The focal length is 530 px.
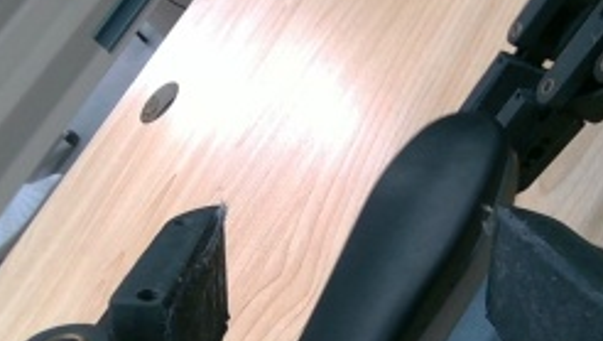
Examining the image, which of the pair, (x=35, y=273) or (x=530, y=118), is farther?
(x=35, y=273)

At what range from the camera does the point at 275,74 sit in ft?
1.38

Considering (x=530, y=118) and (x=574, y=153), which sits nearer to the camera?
(x=530, y=118)

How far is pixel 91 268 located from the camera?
415mm

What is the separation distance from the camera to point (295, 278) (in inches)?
11.34

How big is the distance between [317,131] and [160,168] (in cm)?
15.9

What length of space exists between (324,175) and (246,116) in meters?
0.11

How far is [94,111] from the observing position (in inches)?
84.53

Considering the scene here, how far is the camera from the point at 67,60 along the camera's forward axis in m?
1.55

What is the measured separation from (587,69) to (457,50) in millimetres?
167

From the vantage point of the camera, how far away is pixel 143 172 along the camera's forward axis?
1.490ft

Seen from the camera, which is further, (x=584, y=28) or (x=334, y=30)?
(x=334, y=30)

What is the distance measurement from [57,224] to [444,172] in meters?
0.45

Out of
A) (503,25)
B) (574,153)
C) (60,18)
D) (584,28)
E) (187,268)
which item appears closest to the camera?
(187,268)

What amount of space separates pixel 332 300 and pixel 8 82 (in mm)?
1546

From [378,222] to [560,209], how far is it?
12.2 cm

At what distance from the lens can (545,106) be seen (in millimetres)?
168

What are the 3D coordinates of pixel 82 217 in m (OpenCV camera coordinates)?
(-0.196, 0.042, 0.475)

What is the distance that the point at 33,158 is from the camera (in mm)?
1491

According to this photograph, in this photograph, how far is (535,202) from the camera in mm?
233

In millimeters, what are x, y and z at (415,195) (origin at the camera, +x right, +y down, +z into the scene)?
(29, 7, 137)

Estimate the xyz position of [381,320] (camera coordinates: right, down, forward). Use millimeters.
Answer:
(19, 36, 126)

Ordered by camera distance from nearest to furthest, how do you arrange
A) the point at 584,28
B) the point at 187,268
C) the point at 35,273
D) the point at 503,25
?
the point at 187,268, the point at 584,28, the point at 503,25, the point at 35,273
